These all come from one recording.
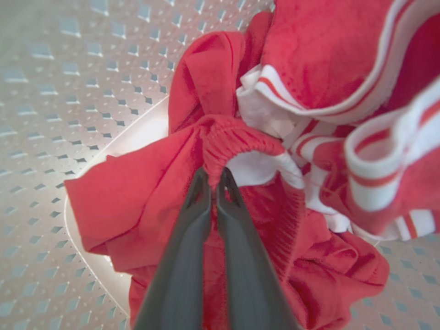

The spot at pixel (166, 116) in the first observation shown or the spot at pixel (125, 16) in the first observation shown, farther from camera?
spot at pixel (166, 116) in the first observation shown

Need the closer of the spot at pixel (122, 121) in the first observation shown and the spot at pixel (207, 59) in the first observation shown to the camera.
spot at pixel (207, 59) in the first observation shown

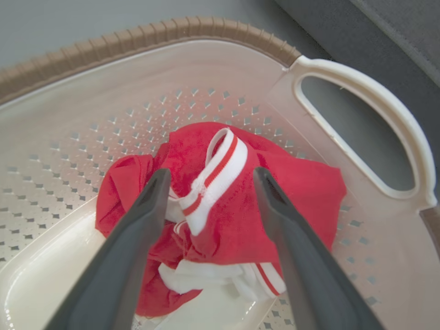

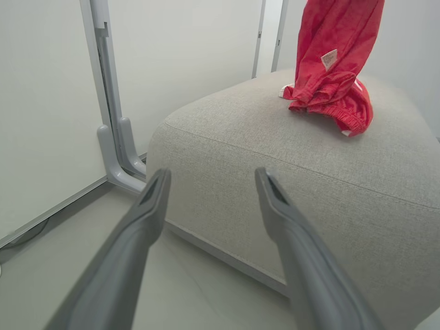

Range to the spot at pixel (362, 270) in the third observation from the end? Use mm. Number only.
127

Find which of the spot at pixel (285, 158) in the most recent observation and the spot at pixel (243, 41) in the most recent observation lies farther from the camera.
spot at pixel (243, 41) in the most recent observation

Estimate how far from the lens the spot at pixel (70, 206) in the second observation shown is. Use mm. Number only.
193

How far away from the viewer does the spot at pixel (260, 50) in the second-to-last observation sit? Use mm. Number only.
135

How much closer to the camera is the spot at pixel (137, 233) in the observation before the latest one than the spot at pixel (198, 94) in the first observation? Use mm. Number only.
57

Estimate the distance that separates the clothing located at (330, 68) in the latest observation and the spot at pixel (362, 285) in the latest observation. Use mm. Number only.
326

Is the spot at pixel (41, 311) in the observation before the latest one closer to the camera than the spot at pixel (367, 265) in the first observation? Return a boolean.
false

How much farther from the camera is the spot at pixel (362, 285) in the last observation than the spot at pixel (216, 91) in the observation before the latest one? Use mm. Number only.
147

